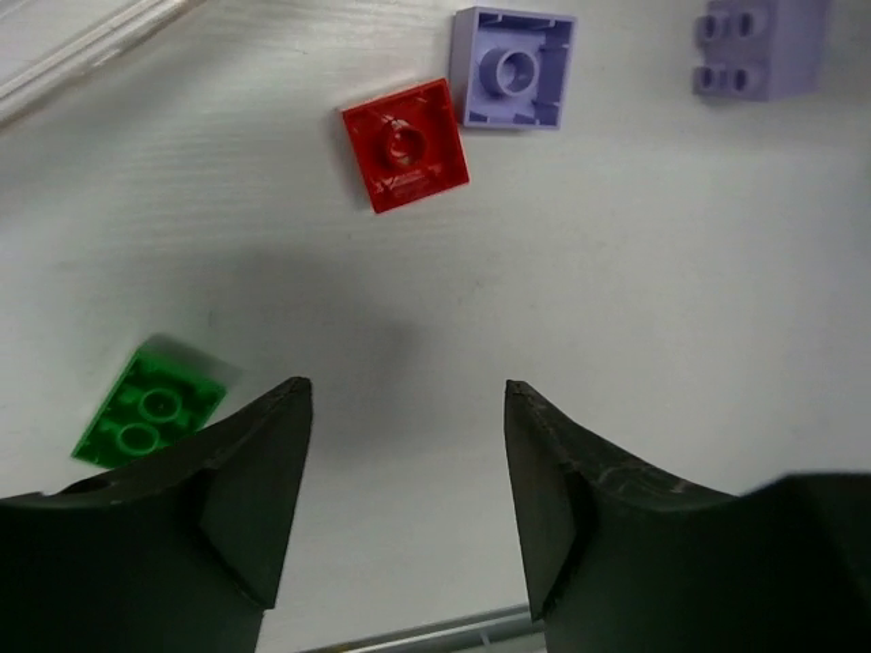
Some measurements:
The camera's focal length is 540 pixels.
If a wiper moved rightward across the whole photo, which would it pass later, the tiny red brick @ [403, 135] or the blocky green brick @ [161, 400]?
=> the tiny red brick
Would pushing the blocky green brick @ [161, 400] away from the tiny red brick @ [403, 135] send it rightward in this image?
=> no
If someone viewed this photo upside down, would the blocky green brick @ [161, 400] look lower than the tiny red brick @ [403, 135] to them?
=> no
